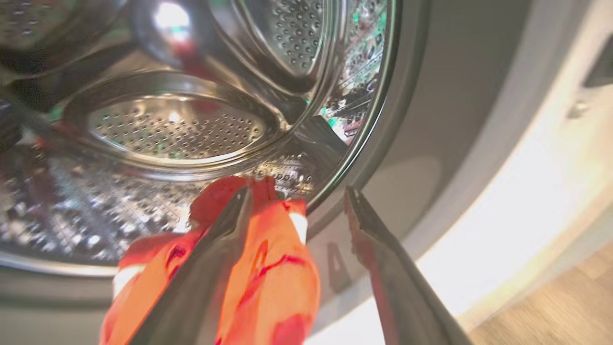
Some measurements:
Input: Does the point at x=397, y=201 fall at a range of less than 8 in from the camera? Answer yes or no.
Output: yes
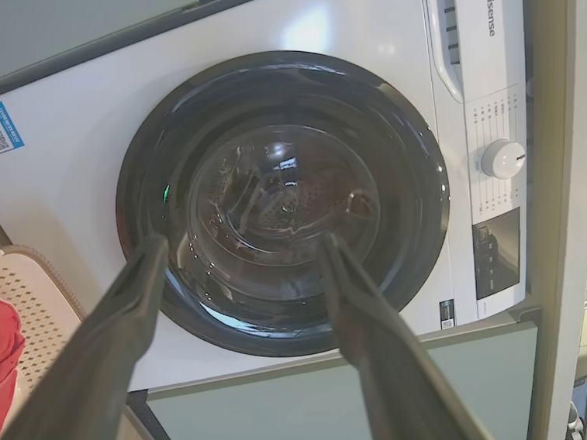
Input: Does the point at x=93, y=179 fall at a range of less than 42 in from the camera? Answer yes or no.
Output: yes
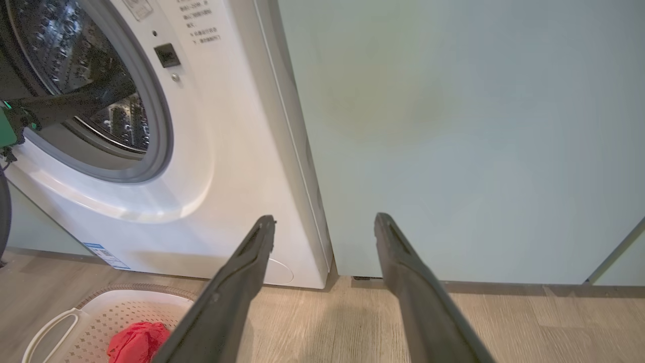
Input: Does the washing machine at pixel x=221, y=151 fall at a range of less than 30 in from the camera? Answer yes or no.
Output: yes
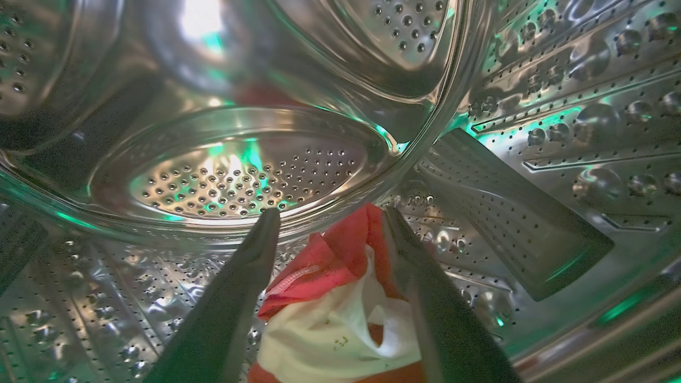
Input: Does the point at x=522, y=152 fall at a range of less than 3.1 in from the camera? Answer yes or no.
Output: no
